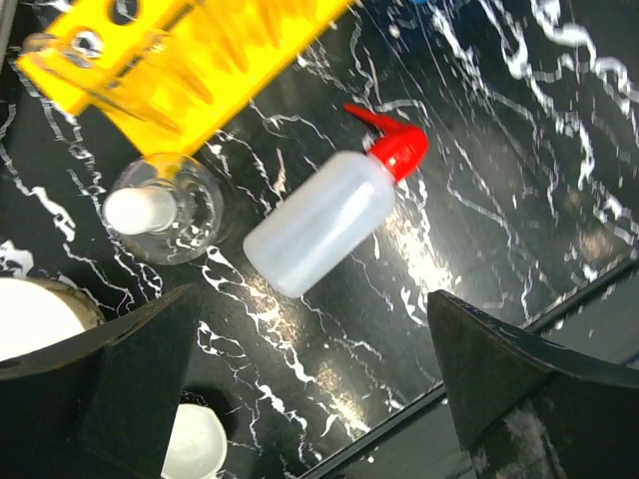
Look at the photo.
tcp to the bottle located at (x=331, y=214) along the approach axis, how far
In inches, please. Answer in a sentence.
The fingertips would draw even with the bottle located at (x=331, y=214) after a forward move of 4.1 inches.
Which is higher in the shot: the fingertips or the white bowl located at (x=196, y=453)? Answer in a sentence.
The fingertips are higher in the shot.
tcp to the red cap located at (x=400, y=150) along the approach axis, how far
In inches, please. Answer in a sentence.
The fingertips would draw even with the red cap located at (x=400, y=150) after a forward move of 5.6 inches.
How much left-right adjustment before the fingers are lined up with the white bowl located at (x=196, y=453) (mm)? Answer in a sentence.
To be in line with the white bowl located at (x=196, y=453), the fingertips should slide 99 millimeters to the left.
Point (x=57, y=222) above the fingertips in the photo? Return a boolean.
True.
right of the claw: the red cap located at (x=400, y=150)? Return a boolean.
true
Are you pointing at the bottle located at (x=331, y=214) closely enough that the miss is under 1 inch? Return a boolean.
false
